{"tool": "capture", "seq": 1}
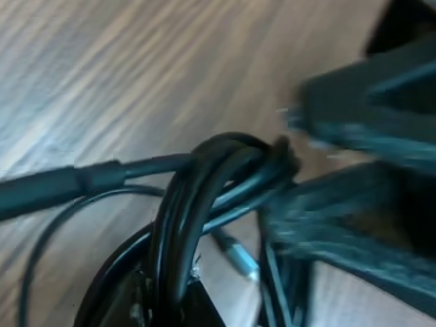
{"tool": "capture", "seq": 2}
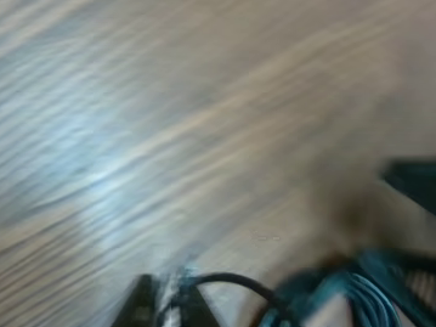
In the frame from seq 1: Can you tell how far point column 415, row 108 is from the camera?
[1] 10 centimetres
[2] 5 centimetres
[1]
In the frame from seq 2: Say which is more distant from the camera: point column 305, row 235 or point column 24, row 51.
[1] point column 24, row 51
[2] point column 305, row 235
[2]
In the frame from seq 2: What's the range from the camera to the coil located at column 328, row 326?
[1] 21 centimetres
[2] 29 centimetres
[2]
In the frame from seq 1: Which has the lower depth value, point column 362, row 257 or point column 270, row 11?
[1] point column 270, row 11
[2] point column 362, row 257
[2]
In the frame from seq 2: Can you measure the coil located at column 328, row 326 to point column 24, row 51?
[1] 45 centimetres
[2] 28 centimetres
[2]
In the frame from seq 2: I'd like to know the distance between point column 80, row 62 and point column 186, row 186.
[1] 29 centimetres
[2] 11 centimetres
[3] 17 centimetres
[2]
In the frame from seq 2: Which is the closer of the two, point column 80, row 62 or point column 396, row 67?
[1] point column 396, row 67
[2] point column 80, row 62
[2]
